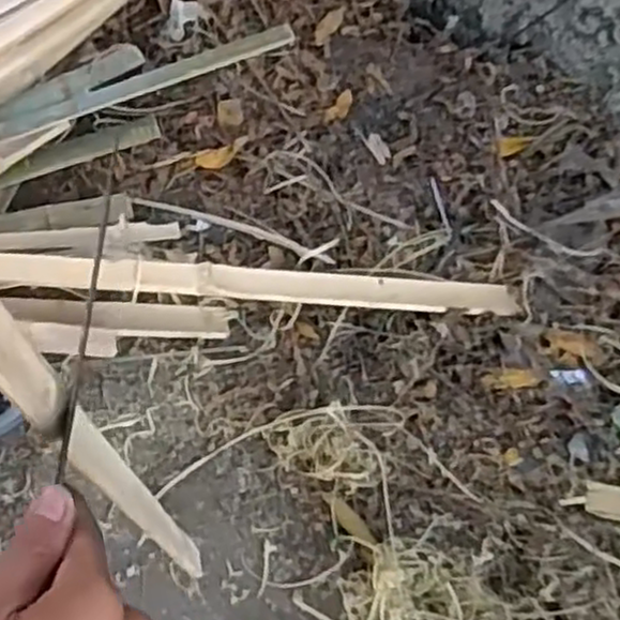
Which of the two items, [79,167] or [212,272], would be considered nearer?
[212,272]

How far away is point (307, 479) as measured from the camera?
765mm

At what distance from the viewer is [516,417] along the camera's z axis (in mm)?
800

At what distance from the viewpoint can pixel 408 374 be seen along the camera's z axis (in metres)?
0.80

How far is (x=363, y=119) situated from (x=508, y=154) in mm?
162

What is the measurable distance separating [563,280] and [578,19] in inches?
11.67

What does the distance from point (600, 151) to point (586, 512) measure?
37.8 centimetres

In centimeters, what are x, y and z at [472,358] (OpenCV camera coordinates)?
(15.5, 4.9, 83.5)

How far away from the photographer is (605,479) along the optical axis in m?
0.78

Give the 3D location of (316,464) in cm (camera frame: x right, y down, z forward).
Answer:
(0.3, 14.9, 77.2)

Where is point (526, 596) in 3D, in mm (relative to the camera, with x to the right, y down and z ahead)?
(184, 253, 739)

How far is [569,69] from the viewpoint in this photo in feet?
3.15

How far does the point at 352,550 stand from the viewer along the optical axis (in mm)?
744

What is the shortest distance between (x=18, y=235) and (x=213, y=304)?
0.22 meters

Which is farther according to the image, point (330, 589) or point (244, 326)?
point (244, 326)

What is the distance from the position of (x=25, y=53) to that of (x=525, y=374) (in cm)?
58.9

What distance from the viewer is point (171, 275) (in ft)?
2.50

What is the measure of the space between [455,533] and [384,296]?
0.23m

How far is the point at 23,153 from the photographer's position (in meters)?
0.81

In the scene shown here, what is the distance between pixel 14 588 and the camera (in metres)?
0.29
